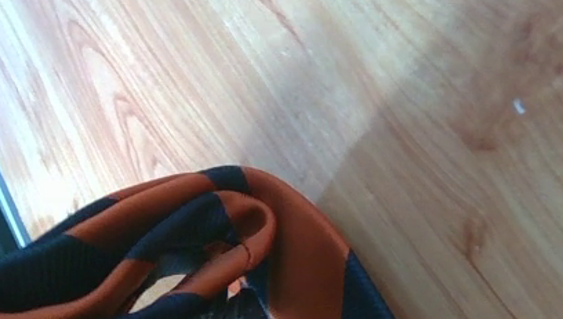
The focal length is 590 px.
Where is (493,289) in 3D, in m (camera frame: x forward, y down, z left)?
(0.112, 0.025, -0.040)

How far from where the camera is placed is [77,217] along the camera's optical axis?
11.4cm

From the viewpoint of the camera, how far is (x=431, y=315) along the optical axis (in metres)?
0.125

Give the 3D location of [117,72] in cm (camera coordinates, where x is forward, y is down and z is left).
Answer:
(21.4, -3.1, 5.9)

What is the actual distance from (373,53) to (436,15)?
1.6cm

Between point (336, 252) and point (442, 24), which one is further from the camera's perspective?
point (336, 252)

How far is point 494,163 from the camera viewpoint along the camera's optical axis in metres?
0.108

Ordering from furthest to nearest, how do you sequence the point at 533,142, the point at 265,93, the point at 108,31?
the point at 108,31 > the point at 265,93 > the point at 533,142

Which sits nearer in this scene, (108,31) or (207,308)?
(207,308)

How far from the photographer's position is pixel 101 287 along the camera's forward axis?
0.107 metres

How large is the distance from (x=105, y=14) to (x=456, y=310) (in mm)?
157

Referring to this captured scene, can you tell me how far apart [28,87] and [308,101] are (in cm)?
20.1

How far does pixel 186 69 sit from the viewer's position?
178 millimetres

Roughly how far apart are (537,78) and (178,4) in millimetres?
108

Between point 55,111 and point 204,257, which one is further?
point 55,111

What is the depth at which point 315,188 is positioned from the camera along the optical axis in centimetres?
14.5

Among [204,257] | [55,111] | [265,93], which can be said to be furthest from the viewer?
[55,111]

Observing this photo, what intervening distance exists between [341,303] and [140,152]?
10.9 cm

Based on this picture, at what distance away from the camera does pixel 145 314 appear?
106mm

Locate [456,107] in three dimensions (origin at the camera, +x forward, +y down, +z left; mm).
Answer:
(112, -9, -32)

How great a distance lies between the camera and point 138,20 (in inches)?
7.66

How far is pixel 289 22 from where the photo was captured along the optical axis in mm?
141
